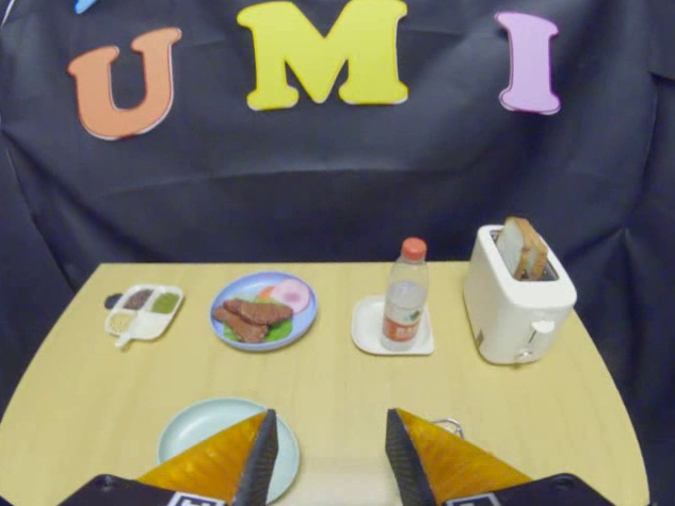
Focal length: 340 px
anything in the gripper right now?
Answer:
No, it looks empty
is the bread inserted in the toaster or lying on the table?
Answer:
Inserted in the toaster slots
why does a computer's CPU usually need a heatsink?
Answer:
It carries heat away from the chip so it doesn't overheat or slow down.
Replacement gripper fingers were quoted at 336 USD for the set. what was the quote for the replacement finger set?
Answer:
336 USD
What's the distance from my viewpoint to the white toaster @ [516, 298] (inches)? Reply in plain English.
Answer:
I'd say 16.9 in.
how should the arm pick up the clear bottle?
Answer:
Grip it gently around the body and keep it upright so the plastic doesn't get crushed.
